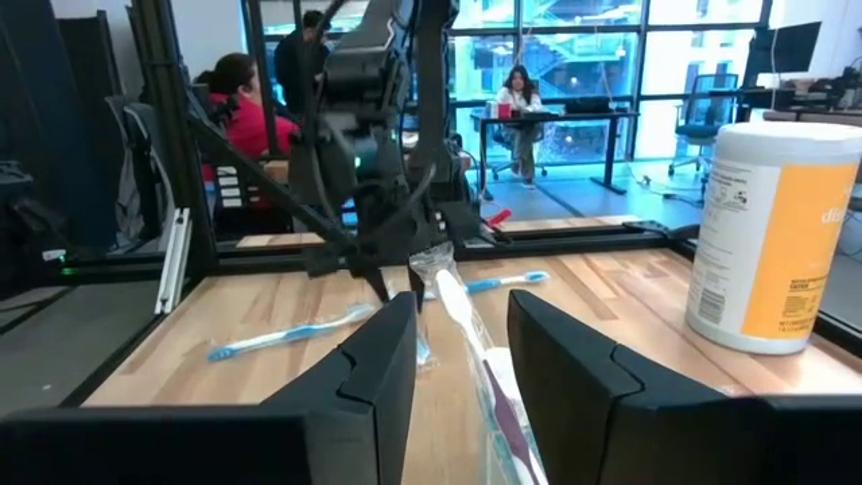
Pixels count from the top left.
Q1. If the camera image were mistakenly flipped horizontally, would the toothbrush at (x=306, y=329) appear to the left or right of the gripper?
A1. right

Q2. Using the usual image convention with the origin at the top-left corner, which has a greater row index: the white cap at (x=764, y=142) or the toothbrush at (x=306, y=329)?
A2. the toothbrush

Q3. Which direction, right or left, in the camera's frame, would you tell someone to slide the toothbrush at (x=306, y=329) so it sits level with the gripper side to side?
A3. right

